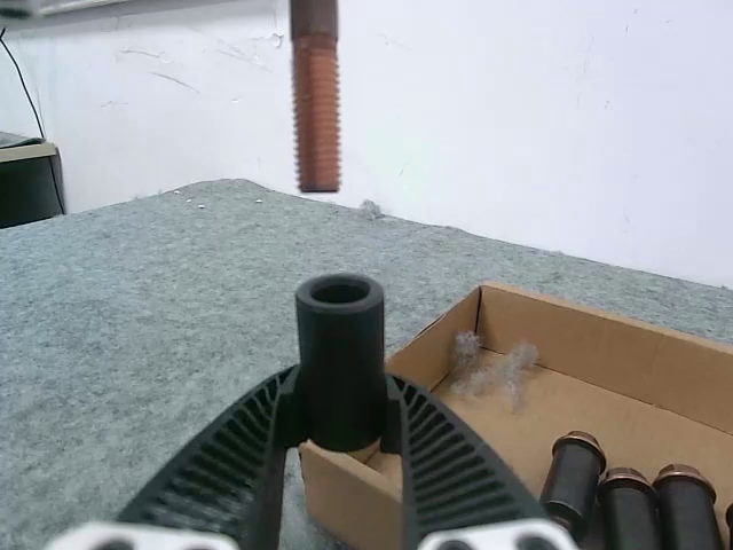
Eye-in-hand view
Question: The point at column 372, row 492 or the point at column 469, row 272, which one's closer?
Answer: I'd say the point at column 372, row 492.

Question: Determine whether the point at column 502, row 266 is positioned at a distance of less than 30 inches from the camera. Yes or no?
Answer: yes

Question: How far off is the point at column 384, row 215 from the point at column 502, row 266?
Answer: Somewhere around 6.8 inches.

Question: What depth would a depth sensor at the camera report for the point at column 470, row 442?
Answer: Its depth is about 3.8 inches.

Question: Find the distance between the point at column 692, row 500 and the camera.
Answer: That's 7.2 inches.

